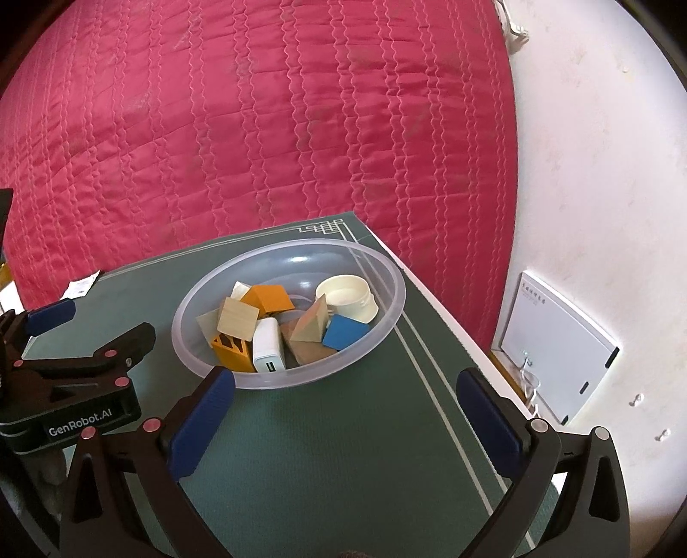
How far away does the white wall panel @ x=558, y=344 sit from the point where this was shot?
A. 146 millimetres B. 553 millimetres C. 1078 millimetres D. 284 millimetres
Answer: B.
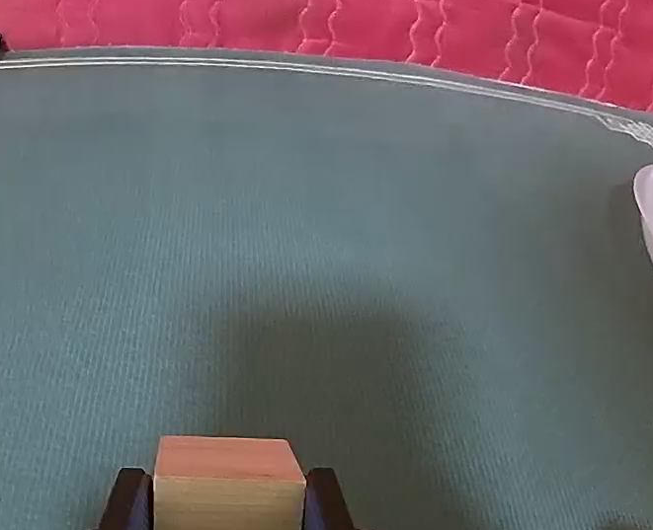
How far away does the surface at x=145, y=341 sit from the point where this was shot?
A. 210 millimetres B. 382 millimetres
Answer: A.
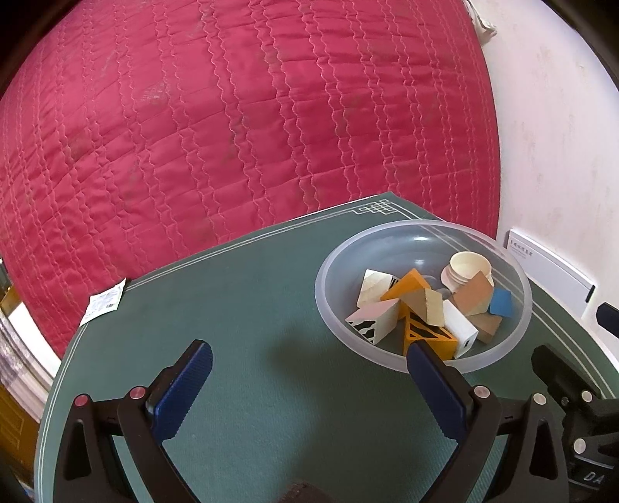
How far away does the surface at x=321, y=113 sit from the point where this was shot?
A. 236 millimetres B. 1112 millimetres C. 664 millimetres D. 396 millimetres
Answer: D.
